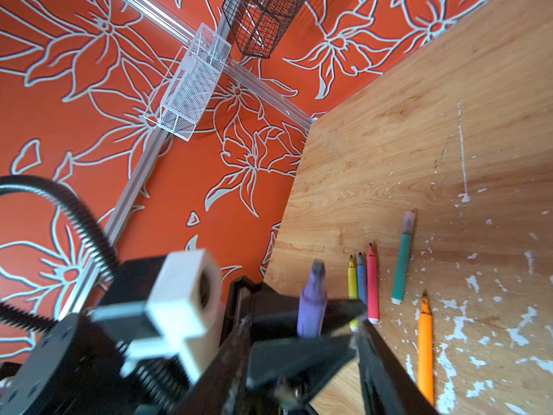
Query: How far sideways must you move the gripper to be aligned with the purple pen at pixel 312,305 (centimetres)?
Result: right 0.6
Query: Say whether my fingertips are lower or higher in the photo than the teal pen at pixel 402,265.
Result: Lower
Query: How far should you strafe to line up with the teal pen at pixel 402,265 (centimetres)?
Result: right 15.1
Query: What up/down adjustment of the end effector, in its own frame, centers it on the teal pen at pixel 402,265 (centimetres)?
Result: down 15.1
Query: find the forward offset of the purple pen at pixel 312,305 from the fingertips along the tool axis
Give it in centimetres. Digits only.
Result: 2.6
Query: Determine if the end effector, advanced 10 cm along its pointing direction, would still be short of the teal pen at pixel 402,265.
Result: Yes
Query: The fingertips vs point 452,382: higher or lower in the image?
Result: Higher
